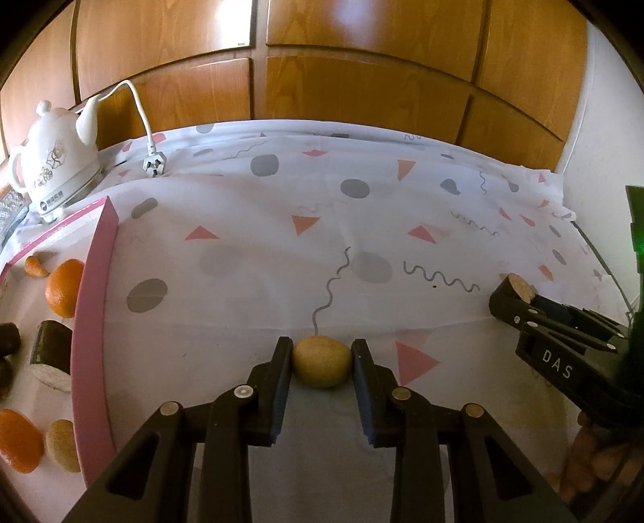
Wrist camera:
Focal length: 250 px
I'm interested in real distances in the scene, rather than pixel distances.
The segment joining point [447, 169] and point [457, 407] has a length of 0.29 m.
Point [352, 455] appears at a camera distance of 0.09 m.
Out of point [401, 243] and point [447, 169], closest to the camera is point [401, 243].
